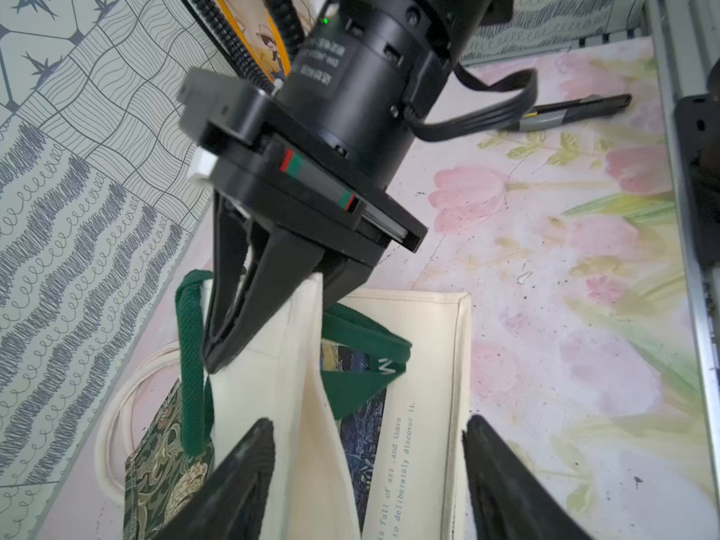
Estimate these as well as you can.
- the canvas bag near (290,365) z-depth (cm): 12
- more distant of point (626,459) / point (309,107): point (626,459)
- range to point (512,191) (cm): 38
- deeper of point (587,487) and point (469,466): point (587,487)
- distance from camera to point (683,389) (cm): 24
